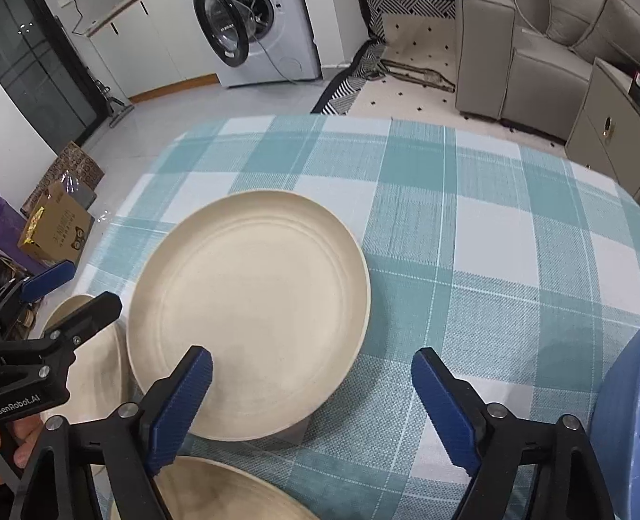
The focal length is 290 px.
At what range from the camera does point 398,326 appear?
0.190 meters

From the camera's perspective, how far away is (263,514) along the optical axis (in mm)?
130

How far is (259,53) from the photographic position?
1173mm

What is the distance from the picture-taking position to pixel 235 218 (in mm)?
250

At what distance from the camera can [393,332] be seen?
0.621ft

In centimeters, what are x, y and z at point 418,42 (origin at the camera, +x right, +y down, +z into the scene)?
(59.5, -130.6, 129.8)

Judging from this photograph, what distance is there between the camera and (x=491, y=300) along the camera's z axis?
0.185 m

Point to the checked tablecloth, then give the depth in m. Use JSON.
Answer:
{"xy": [464, 213], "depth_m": 0.225}

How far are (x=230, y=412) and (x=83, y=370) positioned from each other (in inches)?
7.24

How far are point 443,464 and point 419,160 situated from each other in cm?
25.9

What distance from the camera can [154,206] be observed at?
1.014 ft

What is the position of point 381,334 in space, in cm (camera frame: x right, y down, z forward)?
(4.2, 5.0, 19.0)

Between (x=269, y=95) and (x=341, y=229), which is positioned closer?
(x=341, y=229)

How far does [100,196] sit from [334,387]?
1.650m

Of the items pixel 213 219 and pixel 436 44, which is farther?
pixel 436 44

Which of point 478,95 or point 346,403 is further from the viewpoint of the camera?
point 478,95

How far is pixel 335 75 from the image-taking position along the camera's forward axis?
1.203 meters

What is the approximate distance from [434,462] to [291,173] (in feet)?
0.912
